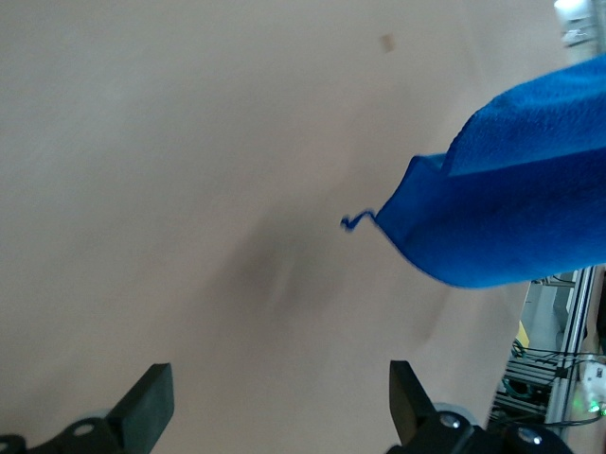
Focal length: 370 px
Right now, the towel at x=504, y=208 is 170 mm from the gripper tips.
